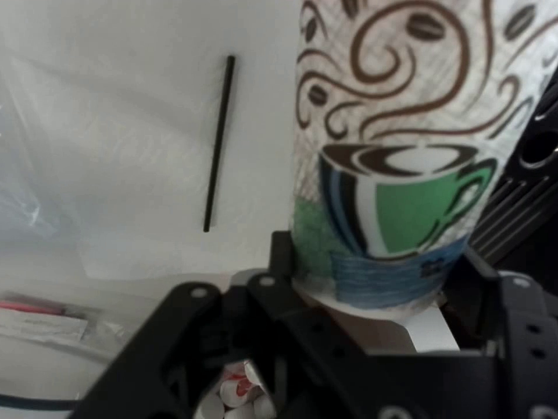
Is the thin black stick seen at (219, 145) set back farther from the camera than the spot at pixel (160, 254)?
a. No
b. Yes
a. No
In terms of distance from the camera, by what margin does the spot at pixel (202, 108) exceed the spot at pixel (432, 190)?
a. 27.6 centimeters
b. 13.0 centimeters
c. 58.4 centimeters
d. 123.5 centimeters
b. 13.0 centimeters
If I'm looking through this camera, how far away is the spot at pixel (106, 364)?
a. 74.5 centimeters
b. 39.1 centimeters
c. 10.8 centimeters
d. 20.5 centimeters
b. 39.1 centimeters
